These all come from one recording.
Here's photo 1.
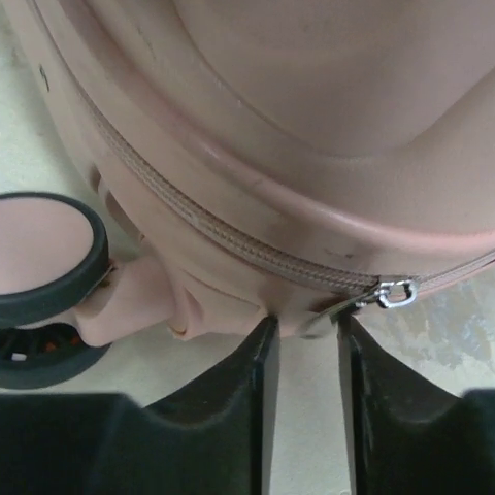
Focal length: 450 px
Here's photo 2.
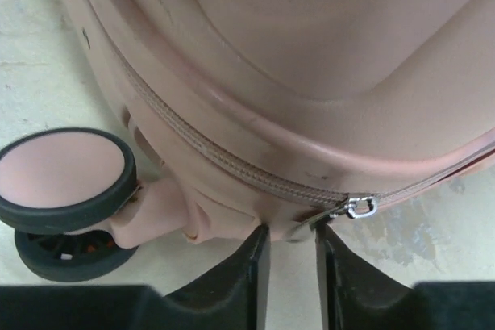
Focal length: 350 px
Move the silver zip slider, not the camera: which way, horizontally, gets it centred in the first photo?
left

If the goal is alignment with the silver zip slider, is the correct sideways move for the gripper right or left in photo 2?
right

